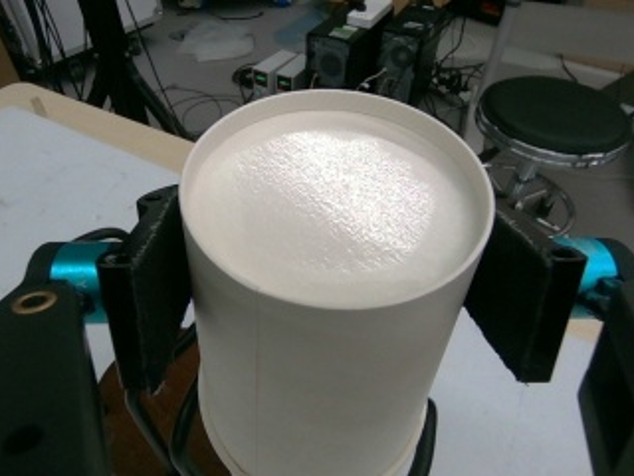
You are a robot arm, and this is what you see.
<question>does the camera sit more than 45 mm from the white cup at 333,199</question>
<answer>yes</answer>
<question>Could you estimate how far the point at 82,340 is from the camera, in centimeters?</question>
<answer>Maybe 5.9 cm.</answer>
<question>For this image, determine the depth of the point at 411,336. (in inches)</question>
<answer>The point at 411,336 sits about 3.1 in away.</answer>
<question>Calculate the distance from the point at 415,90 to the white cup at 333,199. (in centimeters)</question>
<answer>About 176.5 cm, straight-line.</answer>
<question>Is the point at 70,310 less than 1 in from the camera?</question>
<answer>no</answer>
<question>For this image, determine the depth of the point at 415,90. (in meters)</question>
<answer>Roughly 1.716 m.</answer>
